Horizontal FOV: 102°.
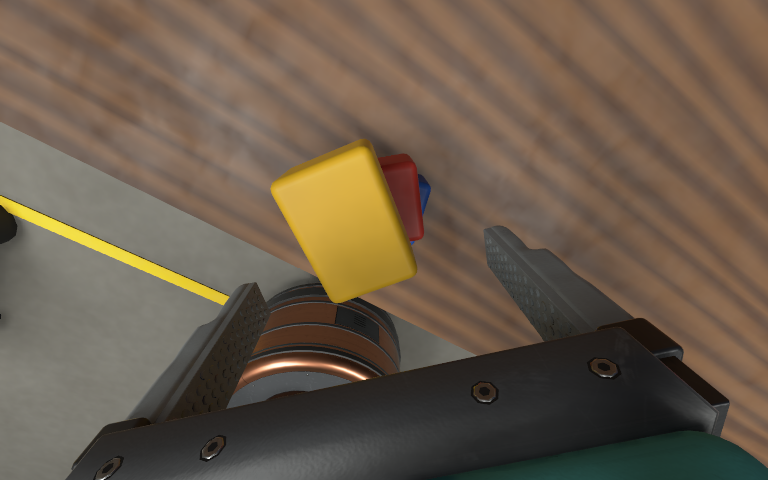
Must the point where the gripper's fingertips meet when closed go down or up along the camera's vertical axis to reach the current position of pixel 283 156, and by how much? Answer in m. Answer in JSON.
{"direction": "up", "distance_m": 0.071}

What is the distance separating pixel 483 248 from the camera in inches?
9.32

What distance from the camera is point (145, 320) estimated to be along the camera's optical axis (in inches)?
49.72

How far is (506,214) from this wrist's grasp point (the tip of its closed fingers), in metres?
0.125

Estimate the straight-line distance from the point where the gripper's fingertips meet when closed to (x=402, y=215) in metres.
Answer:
0.032

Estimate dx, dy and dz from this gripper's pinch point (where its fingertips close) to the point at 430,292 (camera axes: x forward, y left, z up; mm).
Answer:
(99, -43, -26)

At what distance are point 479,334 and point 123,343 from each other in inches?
63.22

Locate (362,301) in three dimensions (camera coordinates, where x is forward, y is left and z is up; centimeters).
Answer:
(111.3, 7.7, -22.0)

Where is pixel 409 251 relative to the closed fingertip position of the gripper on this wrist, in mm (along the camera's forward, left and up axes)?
(-21, -16, 11)

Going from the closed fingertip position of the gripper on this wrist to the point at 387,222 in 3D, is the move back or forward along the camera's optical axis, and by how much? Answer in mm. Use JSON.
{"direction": "back", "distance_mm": 29}

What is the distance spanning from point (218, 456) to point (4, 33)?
0.264 meters

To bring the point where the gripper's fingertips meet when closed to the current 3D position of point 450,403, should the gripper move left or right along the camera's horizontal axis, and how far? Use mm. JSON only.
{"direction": "right", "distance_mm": 17}

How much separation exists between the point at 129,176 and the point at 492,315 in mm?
286

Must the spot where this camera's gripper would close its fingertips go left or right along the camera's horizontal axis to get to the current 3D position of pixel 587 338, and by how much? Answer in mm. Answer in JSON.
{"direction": "right", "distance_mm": 45}

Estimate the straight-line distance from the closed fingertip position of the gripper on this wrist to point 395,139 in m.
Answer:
0.097

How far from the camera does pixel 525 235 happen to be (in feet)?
0.766

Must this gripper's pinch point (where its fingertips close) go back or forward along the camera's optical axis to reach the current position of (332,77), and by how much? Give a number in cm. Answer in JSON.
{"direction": "forward", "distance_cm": 3.5}

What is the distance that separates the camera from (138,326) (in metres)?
1.273

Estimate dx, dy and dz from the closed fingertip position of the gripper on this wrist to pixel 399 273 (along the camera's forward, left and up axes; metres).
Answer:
(-0.019, -0.012, 0.002)

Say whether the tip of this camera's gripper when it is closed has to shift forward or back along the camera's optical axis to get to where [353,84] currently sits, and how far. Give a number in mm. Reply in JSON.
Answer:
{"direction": "forward", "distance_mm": 37}
